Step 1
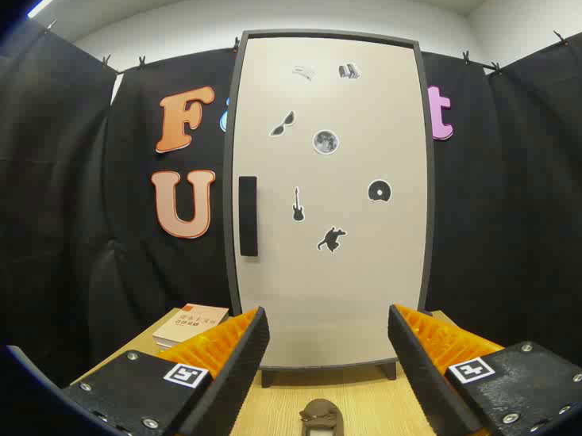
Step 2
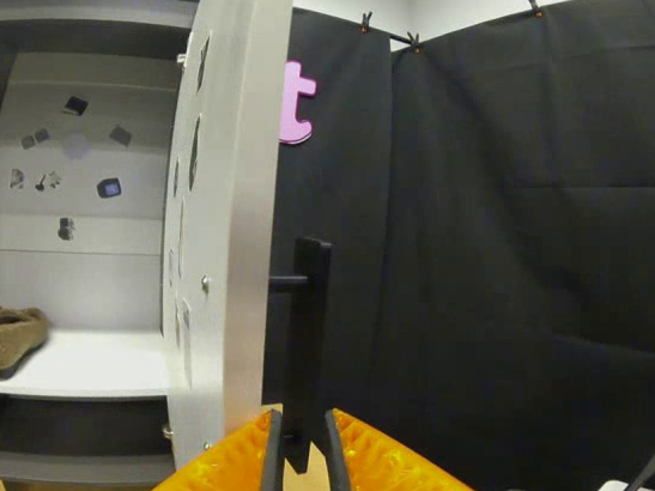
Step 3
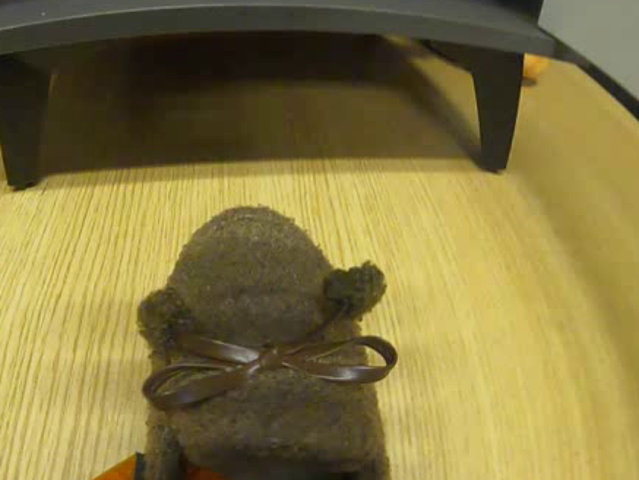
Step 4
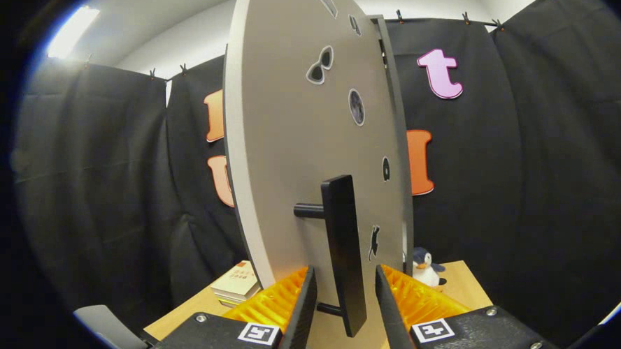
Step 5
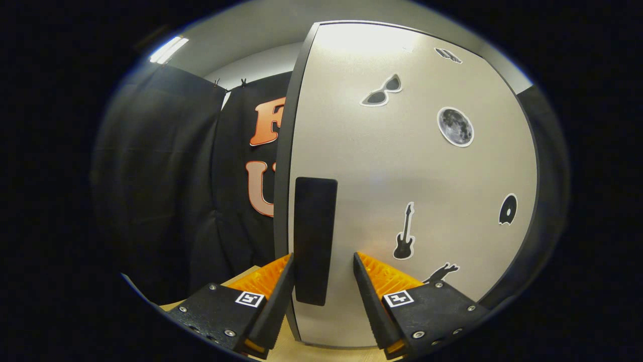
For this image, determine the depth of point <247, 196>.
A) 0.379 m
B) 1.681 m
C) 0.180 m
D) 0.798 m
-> D)
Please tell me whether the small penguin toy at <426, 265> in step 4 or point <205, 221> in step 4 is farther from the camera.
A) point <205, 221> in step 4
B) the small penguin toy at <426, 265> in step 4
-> A)
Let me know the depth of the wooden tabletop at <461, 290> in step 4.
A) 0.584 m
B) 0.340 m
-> A)
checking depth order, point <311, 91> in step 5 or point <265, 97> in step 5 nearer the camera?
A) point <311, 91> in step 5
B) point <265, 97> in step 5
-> A)
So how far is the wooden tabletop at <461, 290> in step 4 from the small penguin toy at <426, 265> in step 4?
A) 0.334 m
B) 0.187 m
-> B)
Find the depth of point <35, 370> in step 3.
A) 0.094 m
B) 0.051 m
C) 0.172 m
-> C)
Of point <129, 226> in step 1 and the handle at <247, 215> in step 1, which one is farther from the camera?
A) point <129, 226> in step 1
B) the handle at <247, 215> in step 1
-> A)
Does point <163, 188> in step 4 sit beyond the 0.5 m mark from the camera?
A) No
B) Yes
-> B)
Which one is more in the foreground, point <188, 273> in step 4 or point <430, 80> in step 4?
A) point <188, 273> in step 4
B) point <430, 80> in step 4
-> B)
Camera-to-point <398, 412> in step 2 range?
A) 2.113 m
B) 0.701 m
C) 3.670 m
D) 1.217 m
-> D)
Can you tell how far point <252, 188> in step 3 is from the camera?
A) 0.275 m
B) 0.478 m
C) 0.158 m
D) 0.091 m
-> A)
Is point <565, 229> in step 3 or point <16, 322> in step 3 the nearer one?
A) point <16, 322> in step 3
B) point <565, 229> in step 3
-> A)
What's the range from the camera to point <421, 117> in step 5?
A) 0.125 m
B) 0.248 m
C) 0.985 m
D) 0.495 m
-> A)
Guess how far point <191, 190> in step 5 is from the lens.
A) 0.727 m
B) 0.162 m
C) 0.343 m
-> A)
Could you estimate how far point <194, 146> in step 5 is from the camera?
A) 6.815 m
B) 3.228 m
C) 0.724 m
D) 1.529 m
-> C)
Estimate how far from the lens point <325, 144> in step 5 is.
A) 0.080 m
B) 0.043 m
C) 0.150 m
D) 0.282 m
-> C)
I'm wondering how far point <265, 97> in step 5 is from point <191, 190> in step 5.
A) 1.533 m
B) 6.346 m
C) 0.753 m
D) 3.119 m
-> C)
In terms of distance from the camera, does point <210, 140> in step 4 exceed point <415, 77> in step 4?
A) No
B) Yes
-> B)
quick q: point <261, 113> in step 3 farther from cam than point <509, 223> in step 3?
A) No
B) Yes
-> B)
